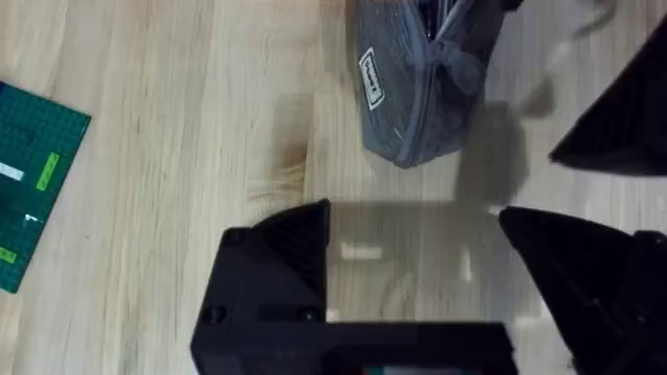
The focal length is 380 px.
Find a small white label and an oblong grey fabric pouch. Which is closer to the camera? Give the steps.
Small white label: at (367, 63), depth ≈ 26.5 cm
Oblong grey fabric pouch: at (422, 67), depth ≈ 20.8 cm
Depths: 20.8 < 26.5
Closer to the camera: oblong grey fabric pouch
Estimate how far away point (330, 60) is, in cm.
31.0
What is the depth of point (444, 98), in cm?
22.3
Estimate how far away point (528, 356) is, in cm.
26.9
